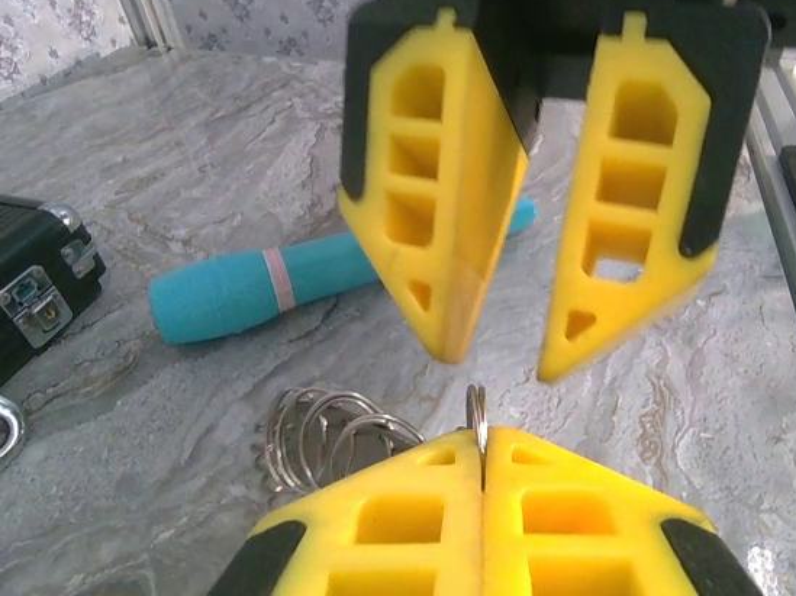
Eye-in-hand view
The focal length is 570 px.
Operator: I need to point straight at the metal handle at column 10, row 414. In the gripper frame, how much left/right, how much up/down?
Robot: 22.3 centimetres to the left, 11.5 centimetres down
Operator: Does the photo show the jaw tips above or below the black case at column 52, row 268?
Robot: below
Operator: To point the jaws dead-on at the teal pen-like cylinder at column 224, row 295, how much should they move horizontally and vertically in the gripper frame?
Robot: 13.4 centimetres to the left, 8.0 centimetres down
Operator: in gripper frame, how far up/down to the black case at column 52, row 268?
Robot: 7.1 centimetres down
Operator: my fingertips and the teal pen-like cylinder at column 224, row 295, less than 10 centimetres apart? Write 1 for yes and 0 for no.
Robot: 0
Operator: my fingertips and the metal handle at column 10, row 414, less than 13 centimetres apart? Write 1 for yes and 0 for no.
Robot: 0
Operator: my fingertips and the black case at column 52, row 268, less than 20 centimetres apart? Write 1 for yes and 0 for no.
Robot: 0
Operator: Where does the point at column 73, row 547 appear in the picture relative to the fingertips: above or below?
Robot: below
